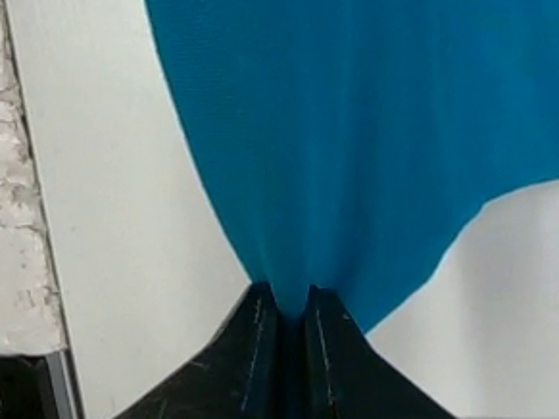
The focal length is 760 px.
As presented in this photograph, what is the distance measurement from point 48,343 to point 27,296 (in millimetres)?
23

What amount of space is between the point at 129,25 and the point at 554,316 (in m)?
0.201

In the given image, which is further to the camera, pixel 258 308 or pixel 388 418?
pixel 258 308

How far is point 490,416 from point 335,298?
8.19 inches

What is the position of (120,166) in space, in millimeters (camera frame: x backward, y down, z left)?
(-312, -18, 65)

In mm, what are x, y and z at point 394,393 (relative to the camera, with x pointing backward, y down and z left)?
(-90, 22, -14)

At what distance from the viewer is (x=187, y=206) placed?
0.312 meters

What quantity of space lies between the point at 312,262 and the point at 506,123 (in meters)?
0.146

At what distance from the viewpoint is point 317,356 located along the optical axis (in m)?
0.108

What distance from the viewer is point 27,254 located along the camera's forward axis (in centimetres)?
33.1

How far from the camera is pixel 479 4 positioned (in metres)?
0.248

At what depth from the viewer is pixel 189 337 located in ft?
1.080

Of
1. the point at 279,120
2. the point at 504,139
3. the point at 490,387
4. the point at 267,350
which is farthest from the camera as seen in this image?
the point at 490,387

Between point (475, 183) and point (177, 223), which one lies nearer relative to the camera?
point (475, 183)

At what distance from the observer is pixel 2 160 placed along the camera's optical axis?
32.1cm

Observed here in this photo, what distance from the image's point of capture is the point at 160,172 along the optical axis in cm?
30.9

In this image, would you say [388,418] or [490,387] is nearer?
[388,418]

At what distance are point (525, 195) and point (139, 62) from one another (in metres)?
0.157

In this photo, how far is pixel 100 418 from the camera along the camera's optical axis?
0.350 meters

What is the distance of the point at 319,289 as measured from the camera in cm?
13.9

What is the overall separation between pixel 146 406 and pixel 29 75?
0.248 metres

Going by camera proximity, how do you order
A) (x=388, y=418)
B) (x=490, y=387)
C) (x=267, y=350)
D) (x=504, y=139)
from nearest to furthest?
(x=388, y=418), (x=267, y=350), (x=504, y=139), (x=490, y=387)

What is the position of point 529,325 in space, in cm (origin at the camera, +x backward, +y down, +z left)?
(-29.9, 4.6, -9.9)
